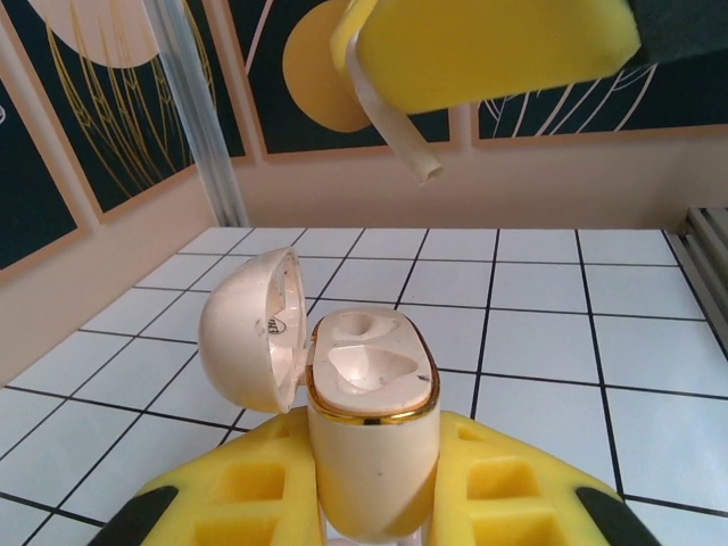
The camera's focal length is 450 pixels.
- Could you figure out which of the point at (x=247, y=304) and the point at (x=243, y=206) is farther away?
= point at (x=243, y=206)
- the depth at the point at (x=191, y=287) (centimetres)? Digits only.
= 62.5
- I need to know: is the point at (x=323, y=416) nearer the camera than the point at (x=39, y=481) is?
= yes
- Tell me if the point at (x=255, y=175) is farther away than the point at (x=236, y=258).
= yes
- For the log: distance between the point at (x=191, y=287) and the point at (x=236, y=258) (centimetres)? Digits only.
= 8.3
